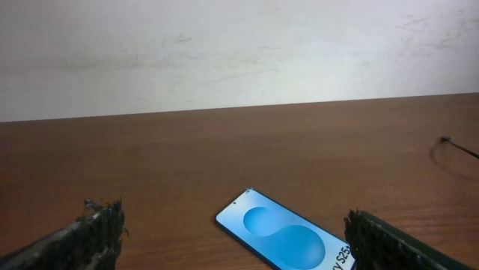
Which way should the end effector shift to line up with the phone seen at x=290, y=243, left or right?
Easy: right.
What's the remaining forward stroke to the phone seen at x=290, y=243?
Around 0.123 metres forward.
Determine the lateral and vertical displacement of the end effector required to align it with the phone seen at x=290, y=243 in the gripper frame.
You'd move 0.058 metres right and 0.159 metres down.
